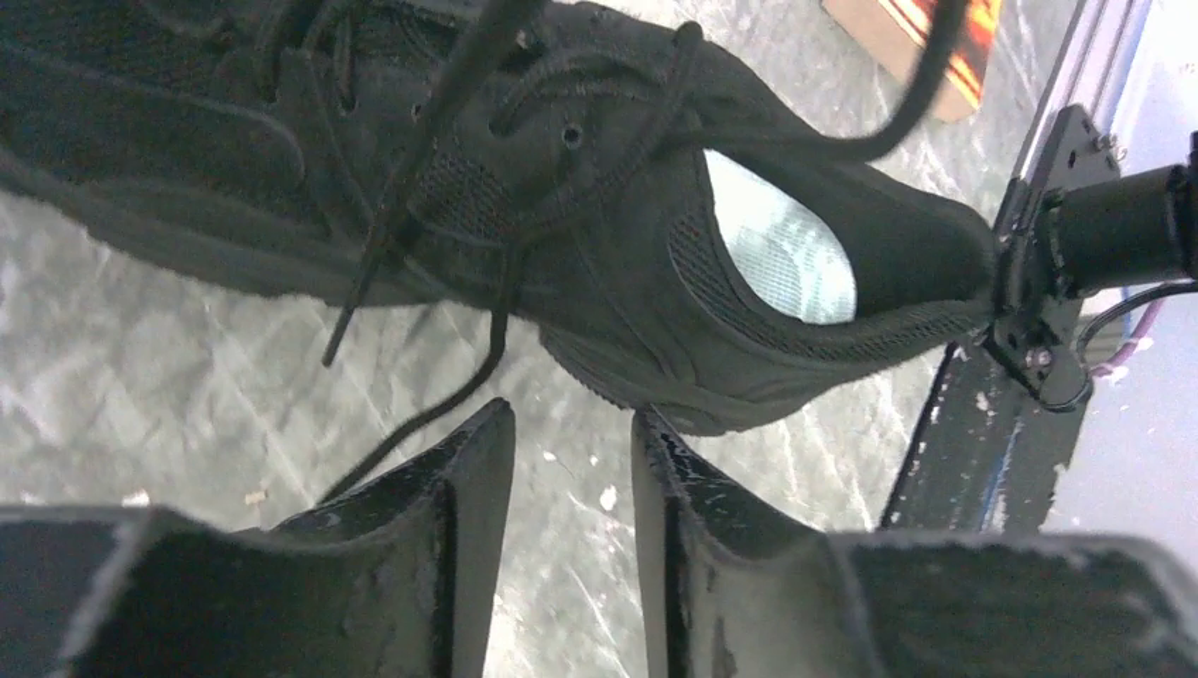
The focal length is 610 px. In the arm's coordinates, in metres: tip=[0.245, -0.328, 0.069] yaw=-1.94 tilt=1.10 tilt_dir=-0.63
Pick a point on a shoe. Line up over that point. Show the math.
Shoe: at (526, 158)
Going straight down, the gripper lands at: (493, 418)
Error right in the image ≈ -0.024 m (as if seen from straight overhead; perspective puts the point's pixel right of the landing spot)
Error up in the image ≈ 0.050 m
Image right, in the arm's axes = (cos(yaw), sin(yaw)) = (cos(-1.94), sin(-1.94)) = (-0.361, -0.933)
Image up, in the arm's axes = (-sin(yaw), cos(yaw)) = (0.933, -0.361)
Move = error right × image right + error up × image up = -0.024 × (-0.361, -0.933) + 0.050 × (0.933, -0.361) = (0.055, 0.004) m
Target = tip + move = (0.245, -0.328) + (0.055, 0.004) = (0.300, -0.324) m
Distance to move = √(0.055² + 0.004²) = 0.055 m
Lined up to begin with (within 0.02 m)? 0.055 ≥ 0.02, so no
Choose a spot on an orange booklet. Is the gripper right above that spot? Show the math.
Orange booklet: at (892, 36)
Going straight down, the gripper lands at: (493, 418)
Error right in the image ≈ 0.193 m
Error up in the image ≈ 0.194 m
Image right, in the arm's axes = (cos(yaw), sin(yaw)) = (cos(-1.94), sin(-1.94)) = (-0.361, -0.933)
Image up, in the arm's axes = (-sin(yaw), cos(yaw)) = (0.933, -0.361)
Move = error right × image right + error up × image up = 0.193 × (-0.361, -0.933) + 0.194 × (0.933, -0.361) = (0.111, -0.250) m
Target = tip + move = (0.245, -0.328) + (0.111, -0.250) = (0.356, -0.578) m
Distance to move = √(0.111² + (-0.250)²) = 0.274 m
Lined up (within 0.02 m)? 0.274 ≥ 0.02, so no
